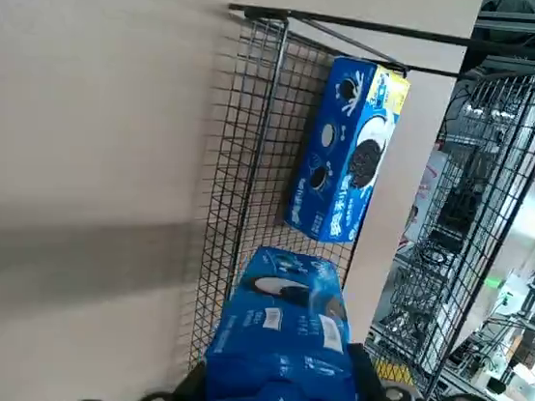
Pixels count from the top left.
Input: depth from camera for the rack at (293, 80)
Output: About 34.1 cm
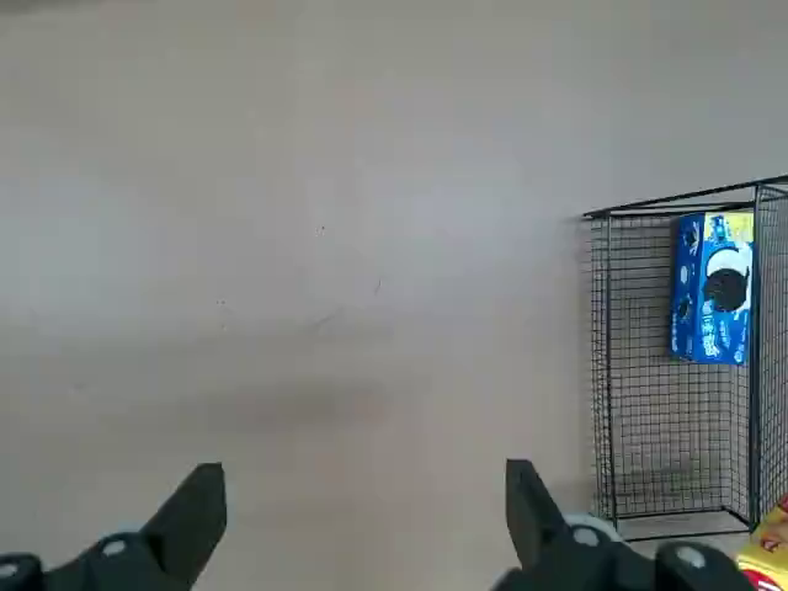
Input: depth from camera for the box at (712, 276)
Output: About 53.6 cm
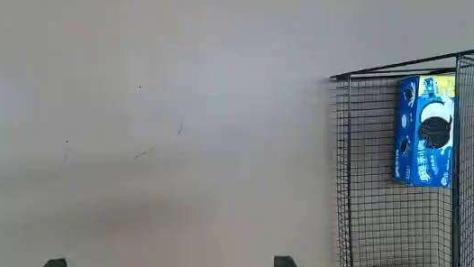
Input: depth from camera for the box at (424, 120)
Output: About 53.6 cm
